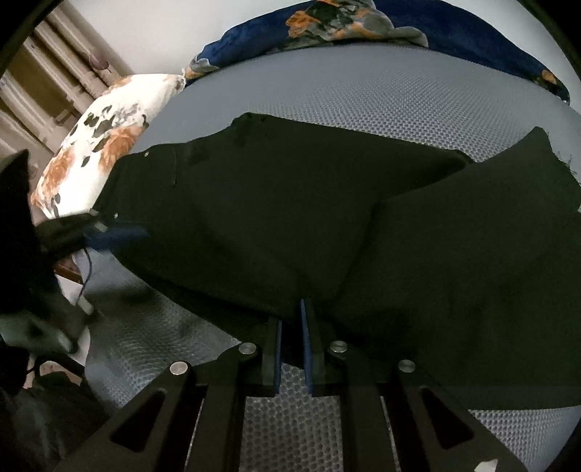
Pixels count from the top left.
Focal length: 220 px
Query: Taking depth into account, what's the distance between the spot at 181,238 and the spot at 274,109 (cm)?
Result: roughly 20.5 centimeters
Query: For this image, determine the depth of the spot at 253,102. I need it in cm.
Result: roughly 28.6 centimeters
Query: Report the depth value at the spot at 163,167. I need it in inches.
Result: roughly 10.1 inches
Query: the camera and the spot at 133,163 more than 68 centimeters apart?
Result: no
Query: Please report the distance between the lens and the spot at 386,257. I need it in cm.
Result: roughly 12.6 centimeters
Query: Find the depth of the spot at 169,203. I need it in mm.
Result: roughly 228 millimeters
